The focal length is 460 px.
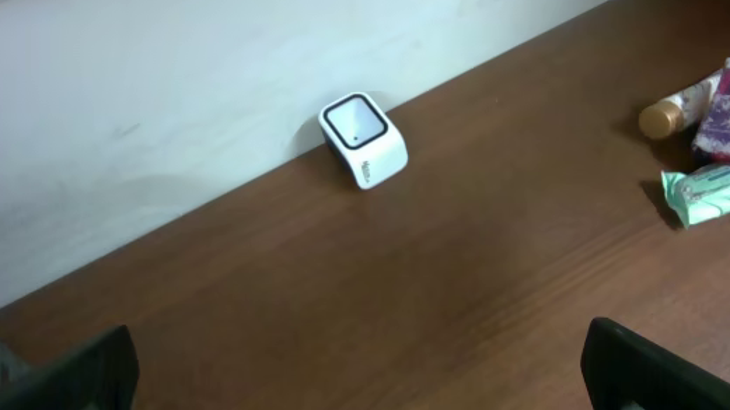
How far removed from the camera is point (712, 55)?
730mm

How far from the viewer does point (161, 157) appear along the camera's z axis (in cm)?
63.9

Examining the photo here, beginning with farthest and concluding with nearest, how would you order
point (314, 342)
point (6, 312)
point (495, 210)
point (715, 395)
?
point (6, 312)
point (495, 210)
point (314, 342)
point (715, 395)

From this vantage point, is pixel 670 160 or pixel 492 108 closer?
pixel 670 160

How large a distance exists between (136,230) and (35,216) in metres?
0.132

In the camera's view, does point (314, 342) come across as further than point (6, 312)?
No

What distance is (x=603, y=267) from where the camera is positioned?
532 mm

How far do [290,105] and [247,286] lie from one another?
27.5 cm

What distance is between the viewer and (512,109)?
0.733m

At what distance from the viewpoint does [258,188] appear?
0.721 meters

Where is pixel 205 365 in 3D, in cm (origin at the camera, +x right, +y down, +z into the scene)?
(-19.0, 19.1, 54.4)

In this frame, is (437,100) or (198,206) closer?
(198,206)

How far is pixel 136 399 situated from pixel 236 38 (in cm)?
45.7

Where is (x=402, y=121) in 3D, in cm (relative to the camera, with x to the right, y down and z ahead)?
(6.3, -14.2, 76.1)

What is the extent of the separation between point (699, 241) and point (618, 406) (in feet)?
1.852

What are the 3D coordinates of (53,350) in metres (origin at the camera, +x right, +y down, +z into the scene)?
(-0.408, 0.191, 0.596)

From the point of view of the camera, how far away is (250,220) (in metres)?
0.680

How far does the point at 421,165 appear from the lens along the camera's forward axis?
689mm

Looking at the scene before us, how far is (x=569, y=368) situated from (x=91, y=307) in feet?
2.000

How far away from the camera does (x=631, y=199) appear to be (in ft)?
1.913

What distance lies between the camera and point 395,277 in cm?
57.3

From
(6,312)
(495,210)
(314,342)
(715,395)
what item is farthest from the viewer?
(6,312)

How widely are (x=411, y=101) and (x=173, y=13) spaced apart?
1.345ft
